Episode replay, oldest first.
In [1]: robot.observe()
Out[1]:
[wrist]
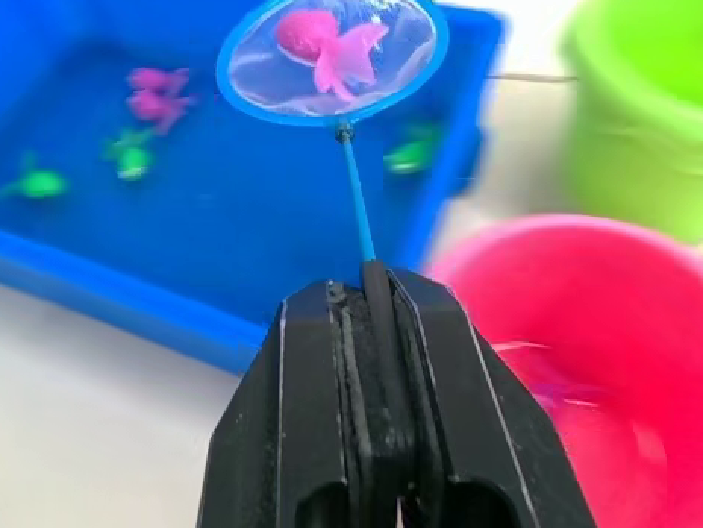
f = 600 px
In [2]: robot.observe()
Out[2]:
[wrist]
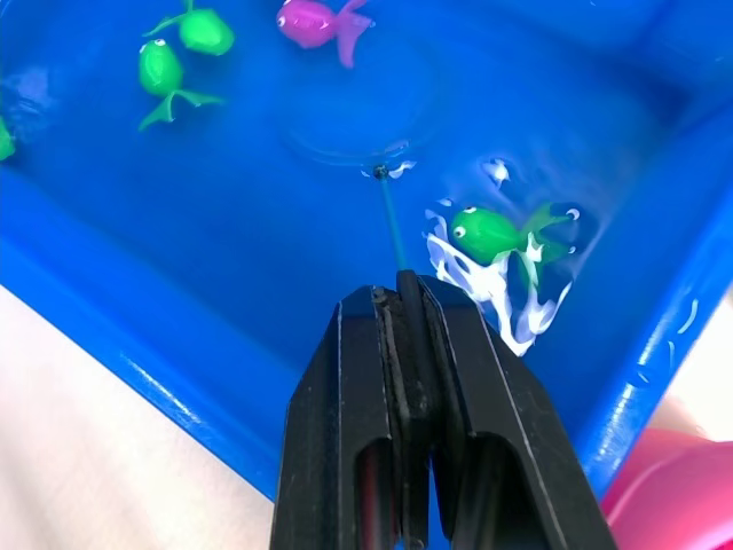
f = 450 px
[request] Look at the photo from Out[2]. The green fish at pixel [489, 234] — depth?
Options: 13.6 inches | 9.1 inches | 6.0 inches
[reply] 6.0 inches
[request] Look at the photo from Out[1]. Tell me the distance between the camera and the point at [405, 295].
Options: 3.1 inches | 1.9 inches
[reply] 3.1 inches
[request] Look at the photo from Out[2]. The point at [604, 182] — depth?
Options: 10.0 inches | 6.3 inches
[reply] 6.3 inches
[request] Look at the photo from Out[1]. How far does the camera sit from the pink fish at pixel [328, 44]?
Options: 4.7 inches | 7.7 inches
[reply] 7.7 inches
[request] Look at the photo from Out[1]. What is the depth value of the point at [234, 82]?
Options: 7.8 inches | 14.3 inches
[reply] 7.8 inches
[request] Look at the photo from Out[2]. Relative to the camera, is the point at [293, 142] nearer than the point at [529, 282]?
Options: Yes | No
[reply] No
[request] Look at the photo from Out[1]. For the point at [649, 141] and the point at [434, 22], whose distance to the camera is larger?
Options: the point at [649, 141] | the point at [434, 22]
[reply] the point at [649, 141]
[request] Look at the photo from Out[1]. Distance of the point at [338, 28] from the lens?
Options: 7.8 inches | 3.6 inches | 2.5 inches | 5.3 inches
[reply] 7.8 inches
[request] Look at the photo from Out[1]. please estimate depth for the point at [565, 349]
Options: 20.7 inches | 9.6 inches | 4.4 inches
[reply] 9.6 inches
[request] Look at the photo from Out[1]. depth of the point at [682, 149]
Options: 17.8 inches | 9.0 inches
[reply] 9.0 inches
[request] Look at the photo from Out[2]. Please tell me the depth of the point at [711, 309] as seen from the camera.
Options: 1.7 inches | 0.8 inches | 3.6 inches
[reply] 3.6 inches
